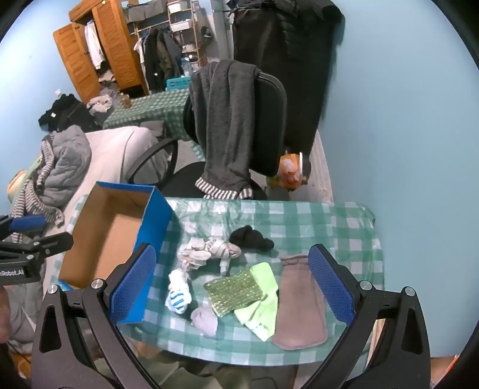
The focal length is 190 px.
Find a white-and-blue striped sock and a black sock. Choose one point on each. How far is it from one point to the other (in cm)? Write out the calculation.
White-and-blue striped sock: pixel (178, 295), depth ≈ 31.5 cm
Black sock: pixel (251, 238), depth ≈ 38.4 cm
Difference in the image plane ≈ 18.2 cm
Depth difference = 38.4 − 31.5 = 6.9 cm
Total distance = √(difference in the image plane² + depth difference²) = √(18.2² + 6.9²) = 19.5 cm
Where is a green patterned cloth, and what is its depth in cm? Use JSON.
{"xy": [235, 292], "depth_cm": 34.0}
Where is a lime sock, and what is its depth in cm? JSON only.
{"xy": [262, 302], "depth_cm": 32.3}
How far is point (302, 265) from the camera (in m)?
0.32
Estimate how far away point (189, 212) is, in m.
0.47
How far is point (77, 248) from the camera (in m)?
0.36
